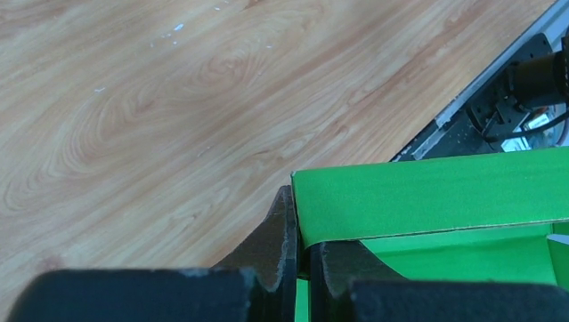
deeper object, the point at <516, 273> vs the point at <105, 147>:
point at <105, 147>
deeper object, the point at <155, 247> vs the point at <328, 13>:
point at <328, 13>
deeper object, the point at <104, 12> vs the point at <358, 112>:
point at <358, 112>
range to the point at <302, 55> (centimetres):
35.7
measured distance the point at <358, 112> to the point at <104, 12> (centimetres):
23.5
